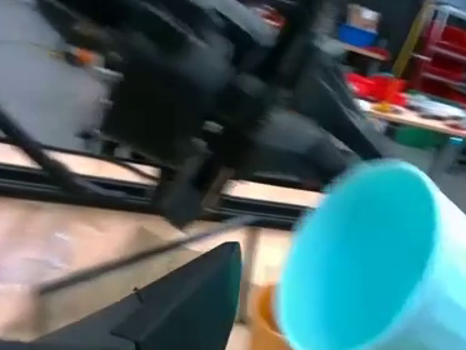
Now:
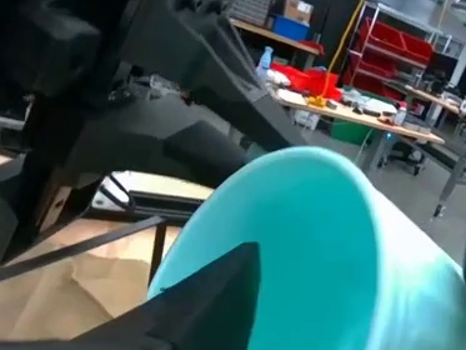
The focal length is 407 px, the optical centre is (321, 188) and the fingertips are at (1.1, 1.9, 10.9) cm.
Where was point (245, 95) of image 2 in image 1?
[352, 121]
